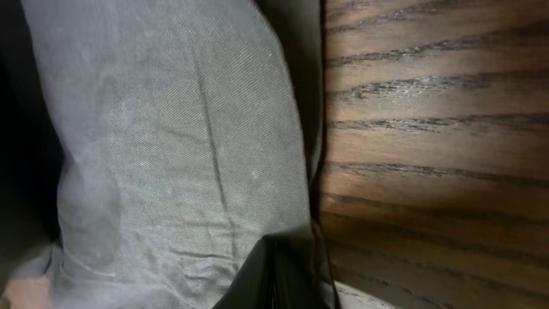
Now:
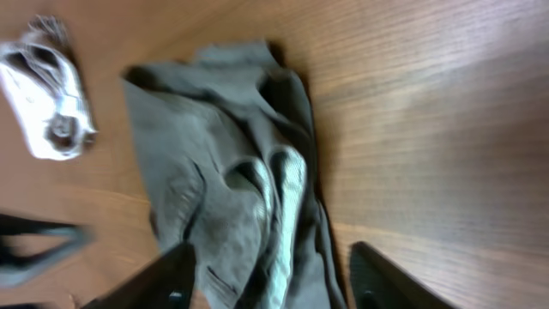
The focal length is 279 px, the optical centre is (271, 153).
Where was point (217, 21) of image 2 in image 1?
out of view
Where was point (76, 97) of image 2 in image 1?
out of view
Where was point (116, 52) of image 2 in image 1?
out of view
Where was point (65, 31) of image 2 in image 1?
out of view
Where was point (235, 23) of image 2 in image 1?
out of view
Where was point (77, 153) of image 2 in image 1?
out of view
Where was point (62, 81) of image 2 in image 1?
out of view
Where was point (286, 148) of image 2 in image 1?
moved
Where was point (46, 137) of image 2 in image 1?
out of view
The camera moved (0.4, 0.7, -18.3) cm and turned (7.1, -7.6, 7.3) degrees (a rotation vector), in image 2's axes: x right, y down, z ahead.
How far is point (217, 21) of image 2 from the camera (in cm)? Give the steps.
Match in image 1: out of view, so can't triangulate
Depth: about 27.2 cm
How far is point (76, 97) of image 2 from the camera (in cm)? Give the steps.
Match in image 1: out of view, so can't triangulate
Depth: about 51.5 cm
